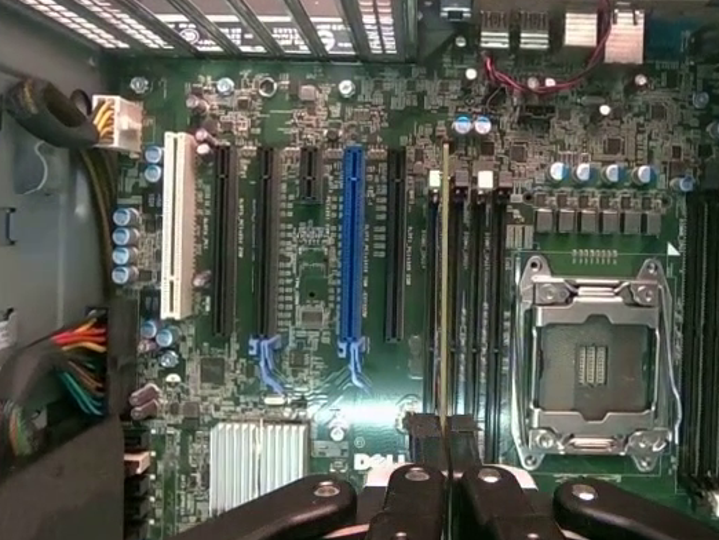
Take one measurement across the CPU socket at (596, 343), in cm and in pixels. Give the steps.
True span ≈ 8.4 cm
Edges: (595, 453), (597, 278)
Span in the image = √((597 − 595)² + (453 − 278)²) = 175 px
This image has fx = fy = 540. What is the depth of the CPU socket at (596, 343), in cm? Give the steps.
Depth = focal length × true span ÷ span in the image = 540 × 8.4 ÷ 175 = 25.9 cm
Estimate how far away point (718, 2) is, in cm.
23.0
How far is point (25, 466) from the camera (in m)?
0.18
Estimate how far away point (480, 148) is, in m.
0.26
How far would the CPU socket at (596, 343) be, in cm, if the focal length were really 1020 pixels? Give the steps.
Depth = focal length × true span ÷ span in the image = 1020 × 8.4 ÷ 175 = 49.0 cm
